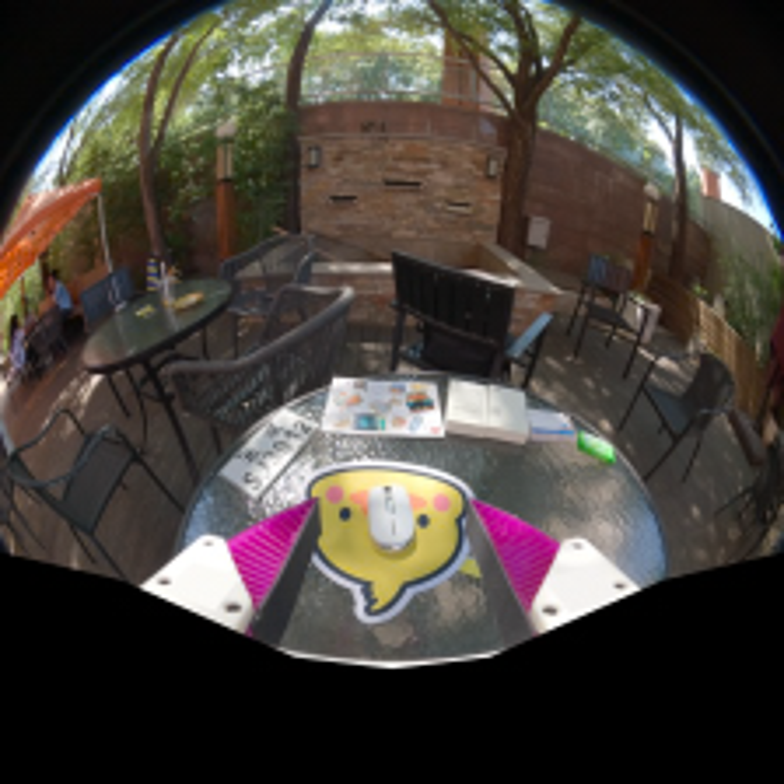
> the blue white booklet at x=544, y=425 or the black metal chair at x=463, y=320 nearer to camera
the blue white booklet
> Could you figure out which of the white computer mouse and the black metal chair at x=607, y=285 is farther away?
the black metal chair
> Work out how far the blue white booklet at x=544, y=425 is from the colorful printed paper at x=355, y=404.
14.1 inches
